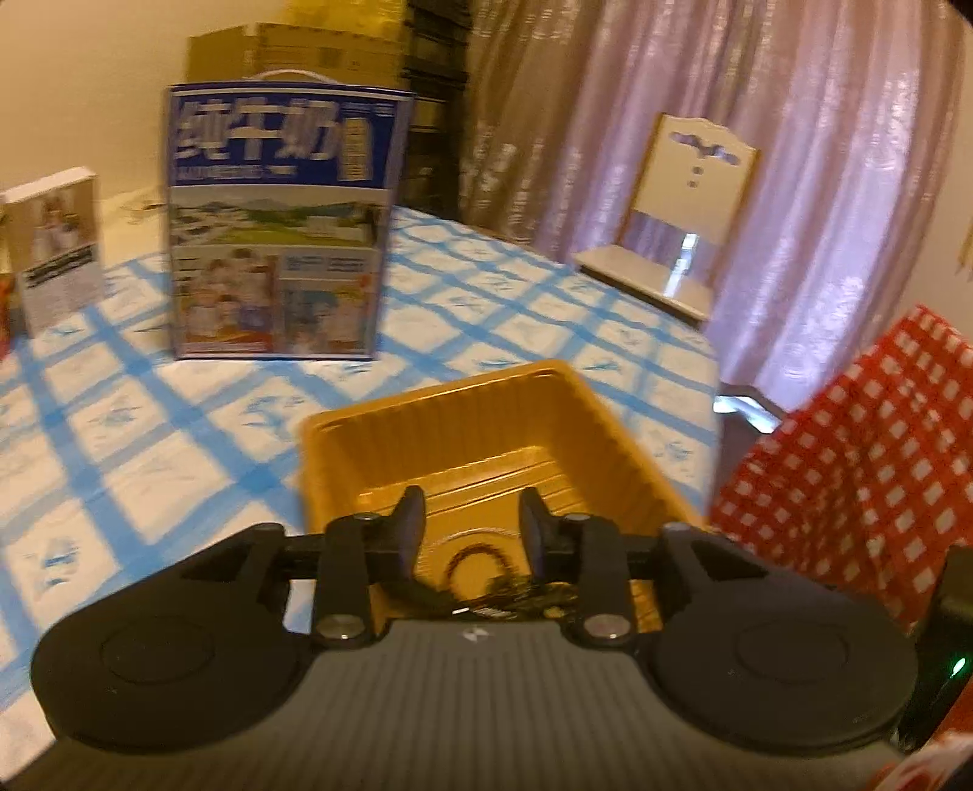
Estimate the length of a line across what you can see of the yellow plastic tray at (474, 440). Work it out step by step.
Real size: about 13.7 cm
Edge pixels: (470, 378), (513, 560)
Size in pixels = sqrt((513 - 470)^2 + (560 - 378)^2) = 187 px
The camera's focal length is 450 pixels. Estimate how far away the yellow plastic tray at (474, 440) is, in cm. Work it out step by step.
Distance = focal length * real size / size in pixels = 450 * 13.7 / 187 = 33.0 cm
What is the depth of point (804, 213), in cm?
116.8
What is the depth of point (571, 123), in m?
1.44
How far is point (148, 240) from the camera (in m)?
0.66
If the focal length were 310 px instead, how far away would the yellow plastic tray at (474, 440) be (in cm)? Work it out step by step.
Distance = focal length * real size / size in pixels = 310 * 13.7 / 187 = 22.7 cm
